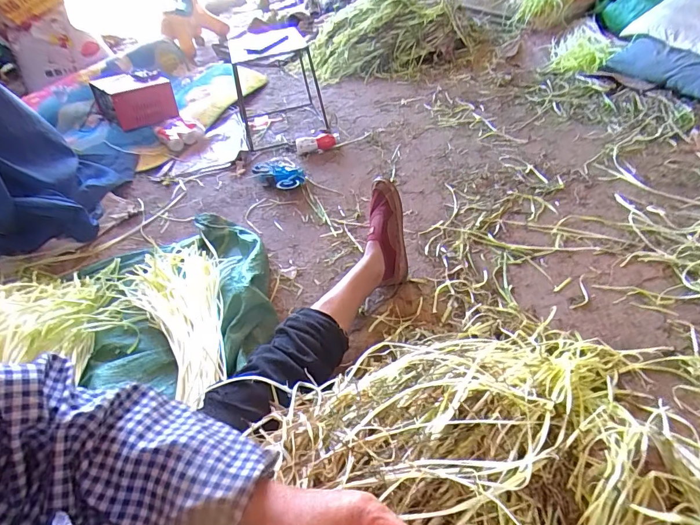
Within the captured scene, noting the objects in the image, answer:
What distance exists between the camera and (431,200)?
117.0 cm

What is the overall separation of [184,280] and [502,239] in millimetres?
781

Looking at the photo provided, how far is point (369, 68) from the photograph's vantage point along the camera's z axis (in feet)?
6.62

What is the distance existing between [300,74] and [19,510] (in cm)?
217.4

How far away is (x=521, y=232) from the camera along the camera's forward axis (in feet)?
3.38

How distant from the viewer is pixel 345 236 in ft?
3.48

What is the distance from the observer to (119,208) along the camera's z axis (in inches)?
48.84

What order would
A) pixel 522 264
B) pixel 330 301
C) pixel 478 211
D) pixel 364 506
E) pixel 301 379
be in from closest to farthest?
1. pixel 364 506
2. pixel 301 379
3. pixel 330 301
4. pixel 522 264
5. pixel 478 211

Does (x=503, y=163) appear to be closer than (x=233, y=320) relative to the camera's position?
No

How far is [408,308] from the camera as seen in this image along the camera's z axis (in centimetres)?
86.9

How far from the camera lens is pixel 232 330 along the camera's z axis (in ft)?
2.54

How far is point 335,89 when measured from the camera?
190.8cm

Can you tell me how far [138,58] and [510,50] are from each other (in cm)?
215.0

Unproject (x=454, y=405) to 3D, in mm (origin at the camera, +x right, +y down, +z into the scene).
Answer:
(132, 183, 520)

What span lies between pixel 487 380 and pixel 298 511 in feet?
1.24

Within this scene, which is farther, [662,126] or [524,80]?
[524,80]

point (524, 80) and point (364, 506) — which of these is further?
point (524, 80)

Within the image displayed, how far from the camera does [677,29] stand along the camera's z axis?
1.70m

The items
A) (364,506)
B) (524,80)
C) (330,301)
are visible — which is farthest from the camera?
(524,80)

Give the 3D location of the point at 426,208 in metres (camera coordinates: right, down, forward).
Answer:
(0.211, -0.151, 1.137)

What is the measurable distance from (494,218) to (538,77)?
1135 millimetres

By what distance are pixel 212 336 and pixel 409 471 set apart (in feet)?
1.59

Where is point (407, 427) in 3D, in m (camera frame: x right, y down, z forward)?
(0.070, 0.202, 0.497)
